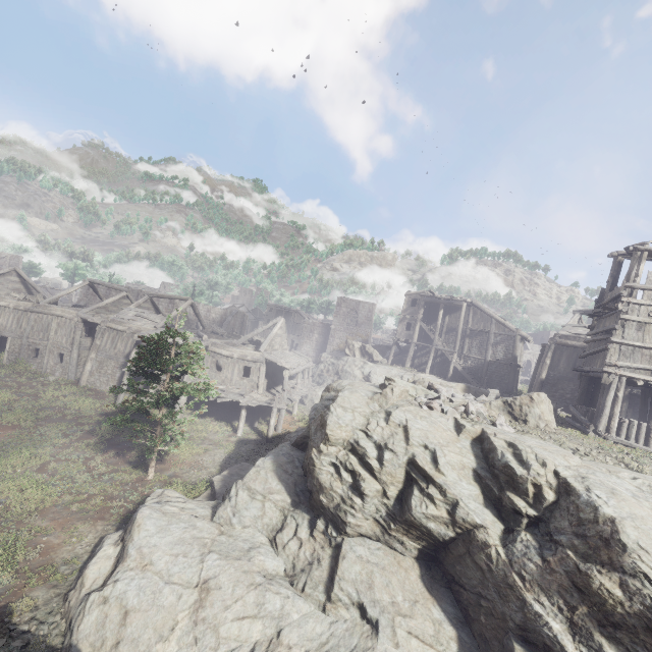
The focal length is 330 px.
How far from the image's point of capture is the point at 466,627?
8.00 metres

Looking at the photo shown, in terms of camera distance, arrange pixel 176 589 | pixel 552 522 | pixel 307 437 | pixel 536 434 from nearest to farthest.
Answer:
pixel 552 522 < pixel 176 589 < pixel 536 434 < pixel 307 437

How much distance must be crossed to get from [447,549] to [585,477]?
3.95m

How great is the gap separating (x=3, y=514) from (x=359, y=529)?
1279cm

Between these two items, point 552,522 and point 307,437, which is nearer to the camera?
point 552,522

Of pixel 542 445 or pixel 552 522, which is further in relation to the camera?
pixel 542 445

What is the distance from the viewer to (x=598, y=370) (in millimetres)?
14211

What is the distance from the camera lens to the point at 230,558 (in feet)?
31.2

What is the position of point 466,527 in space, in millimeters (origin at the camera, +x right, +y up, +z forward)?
(3656, -5251, 8508)

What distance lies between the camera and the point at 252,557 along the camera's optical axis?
31.7ft

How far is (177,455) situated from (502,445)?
16729 mm

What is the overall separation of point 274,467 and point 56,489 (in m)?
9.58

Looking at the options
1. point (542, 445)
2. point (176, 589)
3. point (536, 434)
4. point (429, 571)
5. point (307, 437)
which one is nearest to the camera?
point (176, 589)

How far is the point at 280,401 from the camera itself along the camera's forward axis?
23.8 m

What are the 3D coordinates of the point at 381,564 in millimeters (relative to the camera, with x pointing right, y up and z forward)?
(1555, -6693, 9133)

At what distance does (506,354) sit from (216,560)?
31.8 metres

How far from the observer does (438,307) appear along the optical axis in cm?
3775

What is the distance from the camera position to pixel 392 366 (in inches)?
1394

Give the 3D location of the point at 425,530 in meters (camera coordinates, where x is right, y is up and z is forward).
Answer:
(2.72, -5.59, 8.91)

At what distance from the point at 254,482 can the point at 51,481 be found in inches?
377

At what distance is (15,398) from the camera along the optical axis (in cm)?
2230

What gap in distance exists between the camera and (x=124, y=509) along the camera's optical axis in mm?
13289

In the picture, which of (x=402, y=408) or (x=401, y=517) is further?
(x=402, y=408)
